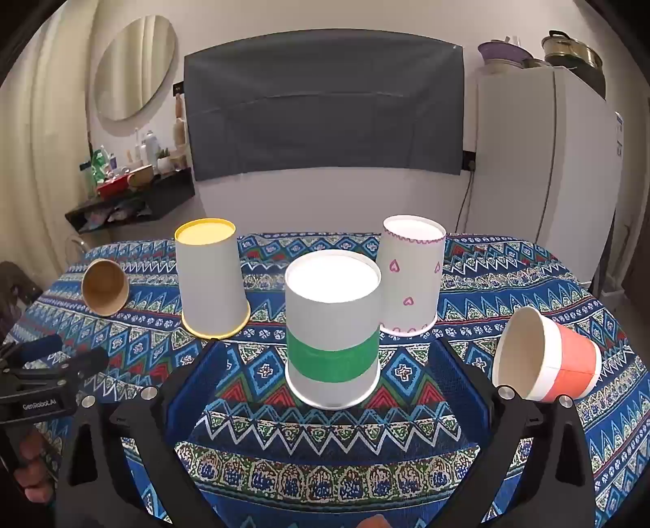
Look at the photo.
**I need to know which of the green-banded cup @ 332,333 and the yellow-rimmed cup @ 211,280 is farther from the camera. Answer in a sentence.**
Of the green-banded cup @ 332,333 and the yellow-rimmed cup @ 211,280, the camera is farther from the yellow-rimmed cup.

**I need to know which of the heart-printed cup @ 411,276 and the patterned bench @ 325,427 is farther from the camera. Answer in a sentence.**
Of the heart-printed cup @ 411,276 and the patterned bench @ 325,427, the camera is farther from the heart-printed cup.

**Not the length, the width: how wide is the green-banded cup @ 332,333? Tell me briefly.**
The true width of the green-banded cup @ 332,333 is 53 millimetres.

